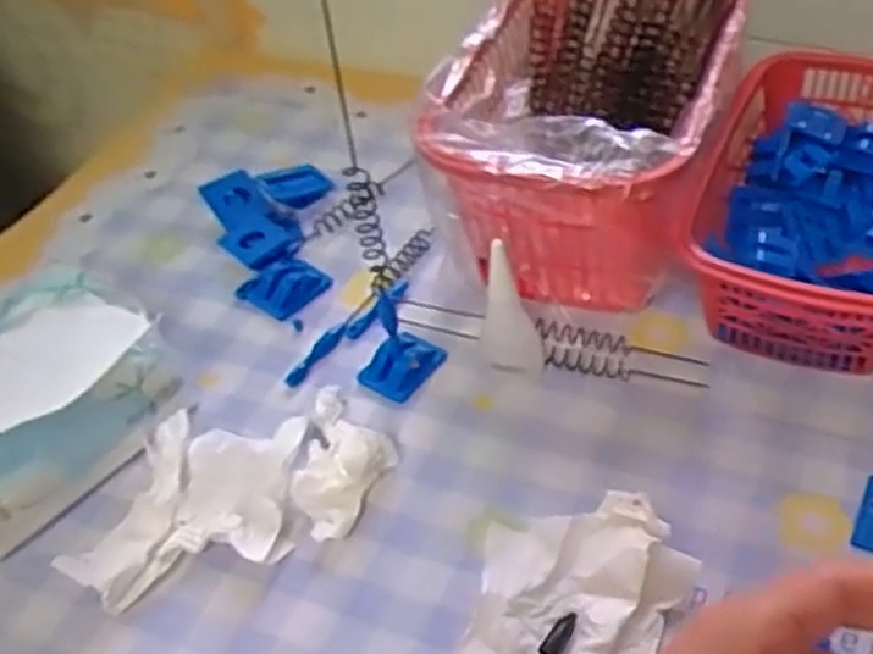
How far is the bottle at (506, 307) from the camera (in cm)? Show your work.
Edge pixels: (490, 244), (541, 372)
Real span ≈ 7.3 cm
Apparent span = √((541 − 490)² + (372 − 244)²) = 138 px
Focal length ≈ 910 px
Depth = focal length × real span ÷ apparent span = 910 × 7.3 ÷ 138 = 48.1 cm
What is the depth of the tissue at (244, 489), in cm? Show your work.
Edge pixels: (53, 561), (393, 445)
Real span ≈ 18.6 cm
Apparent span = √((393 − 53)² + (561 − 445)²) = 359 px
Depth = focal length × real span ÷ apparent span = 910 × 18.6 ÷ 359 = 47.1 cm
